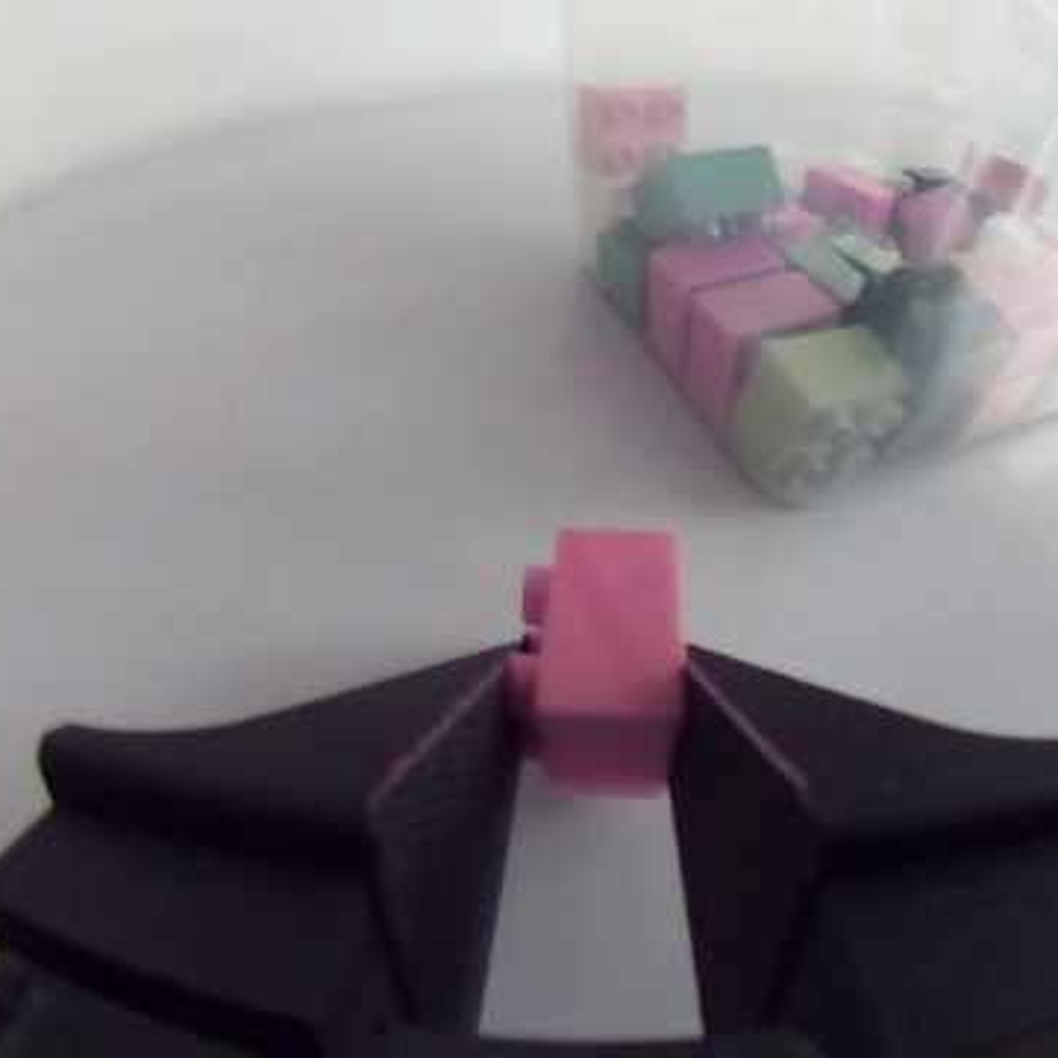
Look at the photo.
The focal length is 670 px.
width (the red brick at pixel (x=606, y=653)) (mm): 25
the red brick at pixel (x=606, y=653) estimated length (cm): 4
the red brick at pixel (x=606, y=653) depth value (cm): 9
